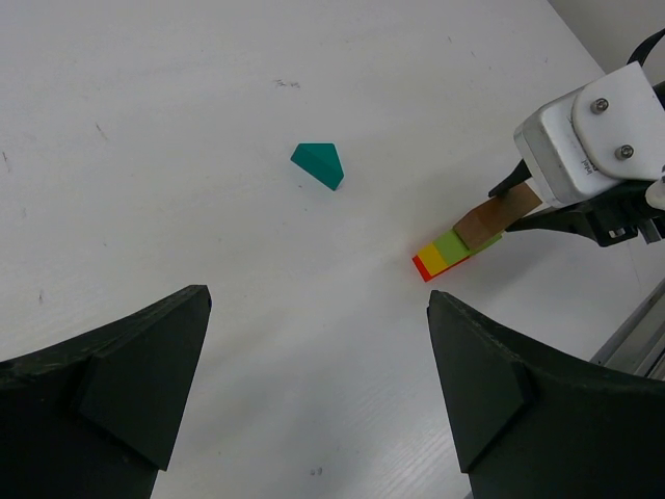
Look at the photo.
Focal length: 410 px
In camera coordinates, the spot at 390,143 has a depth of 417 mm.
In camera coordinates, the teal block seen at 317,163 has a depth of 351 mm.
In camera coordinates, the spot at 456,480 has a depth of 307 mm.
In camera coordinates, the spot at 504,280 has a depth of 402 mm.
